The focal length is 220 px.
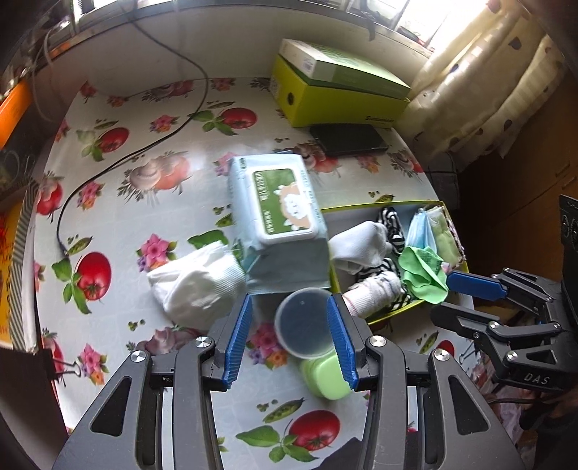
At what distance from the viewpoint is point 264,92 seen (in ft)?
1.33

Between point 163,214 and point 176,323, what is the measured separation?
146 millimetres

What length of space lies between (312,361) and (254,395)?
3.40 inches

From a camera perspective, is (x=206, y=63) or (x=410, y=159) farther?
(x=410, y=159)

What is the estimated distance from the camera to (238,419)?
197mm

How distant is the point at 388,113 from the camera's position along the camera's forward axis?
1.317 ft

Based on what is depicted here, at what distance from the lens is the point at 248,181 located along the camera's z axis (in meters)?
0.24

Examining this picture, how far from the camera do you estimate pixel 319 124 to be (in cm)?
38.2

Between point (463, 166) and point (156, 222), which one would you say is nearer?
point (156, 222)

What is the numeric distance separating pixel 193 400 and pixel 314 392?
22.9 cm

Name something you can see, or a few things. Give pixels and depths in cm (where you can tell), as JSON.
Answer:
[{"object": "green container", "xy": [325, 376], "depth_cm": 18.4}, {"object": "wipes pack", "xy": [282, 213], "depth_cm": 22.6}, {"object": "white sock", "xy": [197, 285], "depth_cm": 19.6}, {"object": "clear plastic cup", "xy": [303, 323]}, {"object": "binder clip", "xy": [65, 368]}]

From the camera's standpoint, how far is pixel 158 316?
0.22 m

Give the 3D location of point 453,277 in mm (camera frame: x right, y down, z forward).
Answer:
(144, 30, 152)

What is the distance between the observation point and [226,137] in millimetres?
333

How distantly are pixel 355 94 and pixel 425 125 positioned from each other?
24.3 cm

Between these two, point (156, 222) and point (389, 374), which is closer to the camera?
point (389, 374)

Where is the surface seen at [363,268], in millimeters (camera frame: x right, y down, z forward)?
(98, 33, 275)

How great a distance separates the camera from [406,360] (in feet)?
0.23
